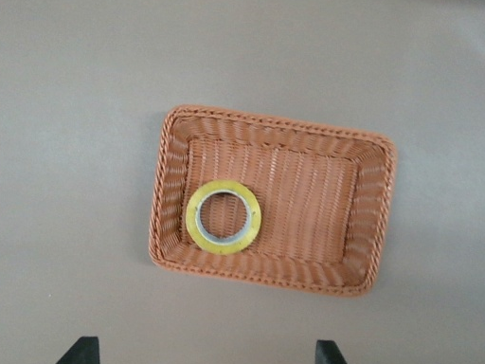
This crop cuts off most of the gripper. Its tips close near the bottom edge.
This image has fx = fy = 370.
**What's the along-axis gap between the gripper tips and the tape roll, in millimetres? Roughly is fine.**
403 millimeters.

